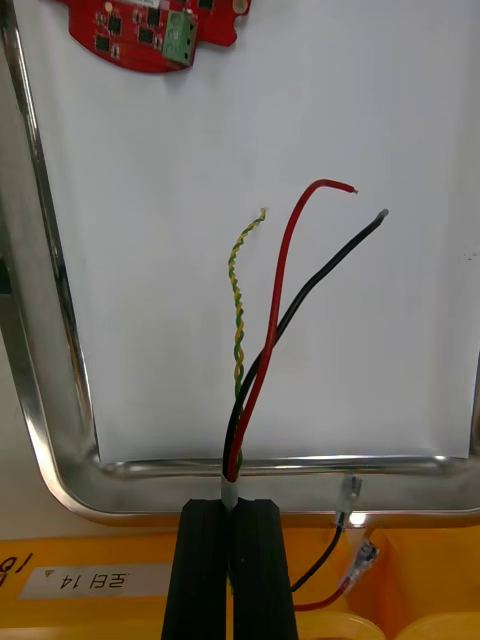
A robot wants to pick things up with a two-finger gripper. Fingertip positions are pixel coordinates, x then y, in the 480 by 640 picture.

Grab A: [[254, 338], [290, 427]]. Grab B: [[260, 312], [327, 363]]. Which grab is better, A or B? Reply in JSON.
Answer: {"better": "A", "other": "misses"}

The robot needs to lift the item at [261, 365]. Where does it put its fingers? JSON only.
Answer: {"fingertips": [[230, 349], [296, 396]]}

